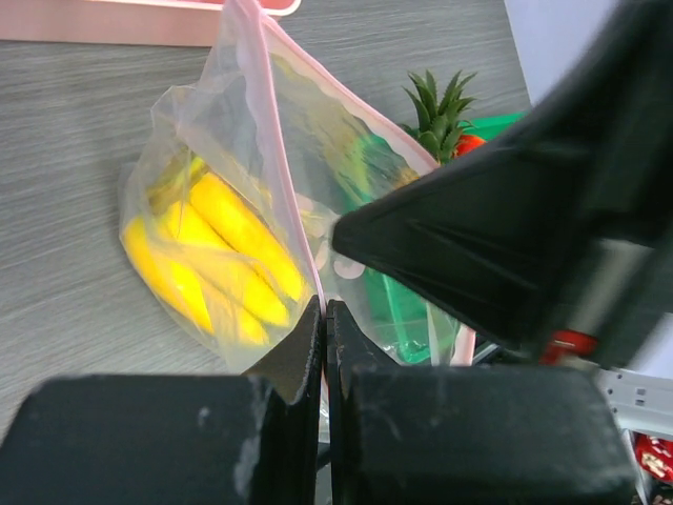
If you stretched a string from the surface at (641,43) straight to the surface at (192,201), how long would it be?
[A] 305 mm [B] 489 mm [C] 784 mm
A
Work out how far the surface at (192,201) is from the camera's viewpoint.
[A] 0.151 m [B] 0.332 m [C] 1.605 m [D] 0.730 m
B
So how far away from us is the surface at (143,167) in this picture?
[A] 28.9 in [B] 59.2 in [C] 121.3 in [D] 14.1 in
D
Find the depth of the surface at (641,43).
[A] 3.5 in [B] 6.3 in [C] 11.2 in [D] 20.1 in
A
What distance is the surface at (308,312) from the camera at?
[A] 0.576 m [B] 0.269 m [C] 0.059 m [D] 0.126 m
D
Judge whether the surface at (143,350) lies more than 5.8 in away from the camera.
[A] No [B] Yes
B
